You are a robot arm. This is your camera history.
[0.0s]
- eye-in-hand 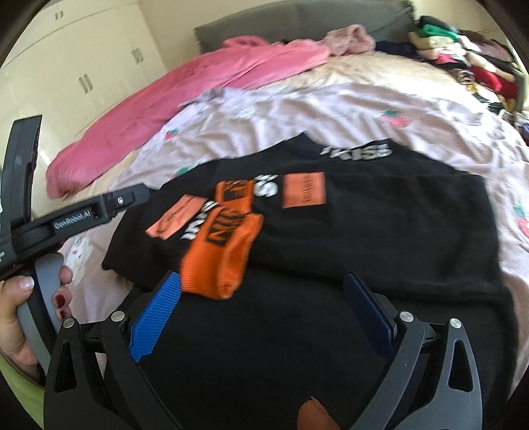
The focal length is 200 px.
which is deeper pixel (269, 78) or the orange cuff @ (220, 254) pixel (269, 78)
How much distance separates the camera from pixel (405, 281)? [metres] 0.128 metres
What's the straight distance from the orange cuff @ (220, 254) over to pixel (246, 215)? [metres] 0.044 metres
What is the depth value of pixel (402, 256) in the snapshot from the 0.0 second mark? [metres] 0.142 metres
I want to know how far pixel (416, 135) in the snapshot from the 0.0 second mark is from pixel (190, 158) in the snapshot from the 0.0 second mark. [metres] 0.402 metres
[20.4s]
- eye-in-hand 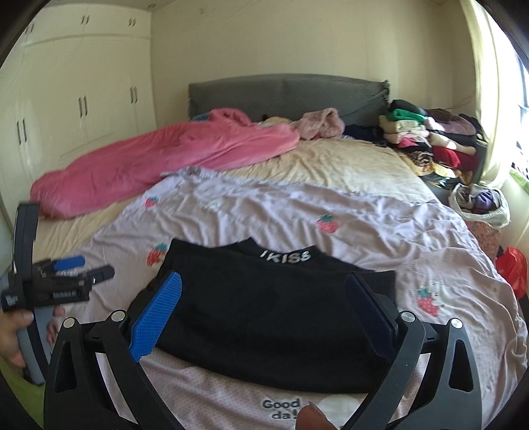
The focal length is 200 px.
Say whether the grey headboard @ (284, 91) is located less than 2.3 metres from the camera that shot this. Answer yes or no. yes
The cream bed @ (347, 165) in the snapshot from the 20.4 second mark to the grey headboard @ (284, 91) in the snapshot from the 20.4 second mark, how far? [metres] 1.313 metres
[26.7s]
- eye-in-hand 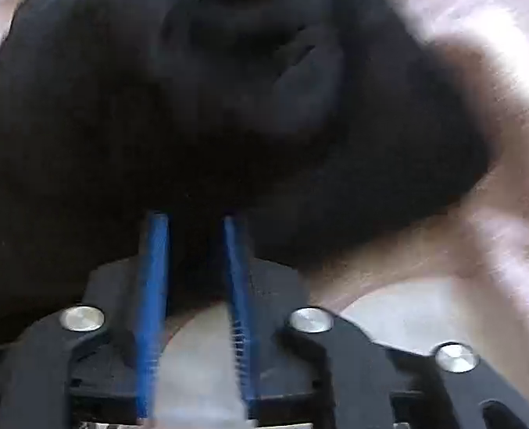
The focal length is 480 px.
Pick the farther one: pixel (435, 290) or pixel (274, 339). pixel (435, 290)
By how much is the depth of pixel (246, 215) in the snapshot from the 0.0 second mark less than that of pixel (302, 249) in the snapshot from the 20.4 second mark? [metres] 0.198 metres
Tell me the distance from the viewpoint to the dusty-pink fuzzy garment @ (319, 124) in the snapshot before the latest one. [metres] 1.471 metres
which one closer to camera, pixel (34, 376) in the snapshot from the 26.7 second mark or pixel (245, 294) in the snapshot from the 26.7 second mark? pixel (34, 376) in the snapshot from the 26.7 second mark
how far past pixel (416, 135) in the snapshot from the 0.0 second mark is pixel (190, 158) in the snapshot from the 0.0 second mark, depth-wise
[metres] 0.113 metres
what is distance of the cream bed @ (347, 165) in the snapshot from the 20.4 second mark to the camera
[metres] 0.918 metres
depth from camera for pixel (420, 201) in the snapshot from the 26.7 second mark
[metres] 0.144 metres
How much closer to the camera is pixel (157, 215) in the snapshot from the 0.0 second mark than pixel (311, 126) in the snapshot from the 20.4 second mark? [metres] 1.218 metres
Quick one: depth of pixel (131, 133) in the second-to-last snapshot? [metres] 2.055 metres
